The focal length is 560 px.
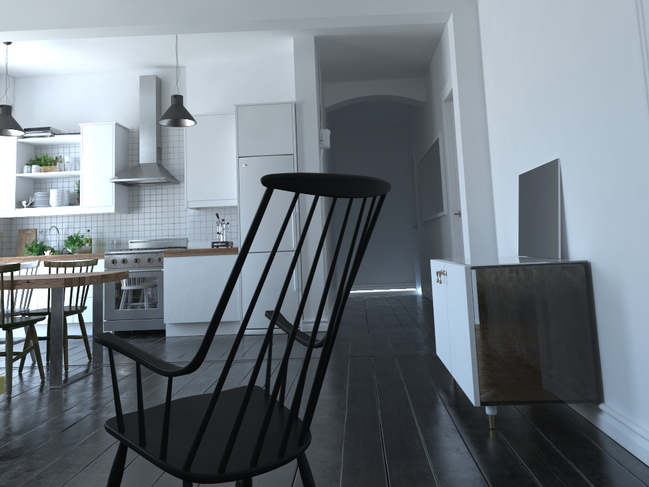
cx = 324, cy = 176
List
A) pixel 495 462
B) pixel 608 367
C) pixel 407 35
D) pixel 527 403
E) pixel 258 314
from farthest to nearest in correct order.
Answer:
pixel 407 35 > pixel 258 314 > pixel 527 403 > pixel 608 367 > pixel 495 462

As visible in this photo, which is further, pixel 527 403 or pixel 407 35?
pixel 407 35

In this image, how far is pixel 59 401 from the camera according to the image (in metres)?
3.33

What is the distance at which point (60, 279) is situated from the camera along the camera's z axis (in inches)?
142

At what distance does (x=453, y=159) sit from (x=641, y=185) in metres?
3.99

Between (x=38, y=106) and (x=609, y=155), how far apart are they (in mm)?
6653

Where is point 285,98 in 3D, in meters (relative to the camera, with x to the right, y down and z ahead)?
(-0.46, -0.92, 6.59)

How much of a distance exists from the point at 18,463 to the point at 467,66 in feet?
12.3

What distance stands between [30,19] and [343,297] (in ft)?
14.3

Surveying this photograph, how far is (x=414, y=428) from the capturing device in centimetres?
256

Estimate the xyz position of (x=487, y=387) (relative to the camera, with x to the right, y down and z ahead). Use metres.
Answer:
(2.11, 2.73, 7.25)

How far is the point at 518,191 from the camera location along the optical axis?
349cm

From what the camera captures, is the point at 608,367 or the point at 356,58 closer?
the point at 608,367

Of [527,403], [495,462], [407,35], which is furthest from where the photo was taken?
[407,35]

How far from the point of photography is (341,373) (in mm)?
3727

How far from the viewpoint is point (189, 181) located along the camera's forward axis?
615cm

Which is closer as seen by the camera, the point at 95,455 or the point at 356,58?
the point at 95,455

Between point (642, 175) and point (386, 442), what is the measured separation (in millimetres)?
1496

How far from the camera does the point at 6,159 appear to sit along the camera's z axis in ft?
21.2

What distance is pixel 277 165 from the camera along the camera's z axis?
227 inches

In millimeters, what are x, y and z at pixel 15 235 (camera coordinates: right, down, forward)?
(-3725, 707, 6728)

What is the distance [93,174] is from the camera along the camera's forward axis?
20.9ft

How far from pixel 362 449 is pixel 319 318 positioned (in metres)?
1.30
